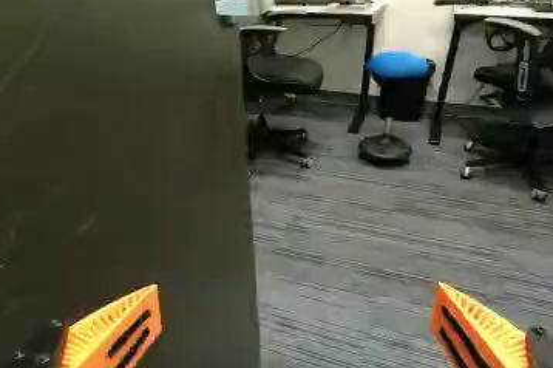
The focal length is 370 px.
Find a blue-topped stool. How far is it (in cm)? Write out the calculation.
Position in the image: (403, 74)
Opposite edges: (391, 164), (402, 53)
Apparent size = √((402 - 391)² + (164 - 53)²) = 112 px
Actual size ≈ 59.3 cm
Distance from the camera = focal length · actual size / apparent size = 370 · 59.3 / 112 = 195.9 cm
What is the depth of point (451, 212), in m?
1.789
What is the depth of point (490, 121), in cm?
262.8
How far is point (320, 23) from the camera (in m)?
2.822
